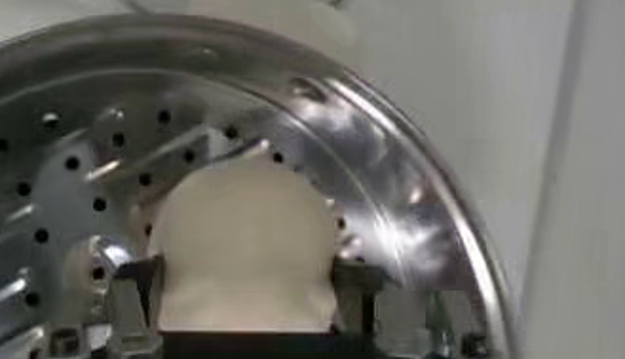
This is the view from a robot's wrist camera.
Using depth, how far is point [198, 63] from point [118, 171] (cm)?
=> 6.5cm
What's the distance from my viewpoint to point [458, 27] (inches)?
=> 21.2in
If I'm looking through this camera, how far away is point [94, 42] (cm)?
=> 22.3cm
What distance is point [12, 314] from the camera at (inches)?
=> 10.4in
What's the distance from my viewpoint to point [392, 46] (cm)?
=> 51.2cm
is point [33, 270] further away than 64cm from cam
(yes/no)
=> no
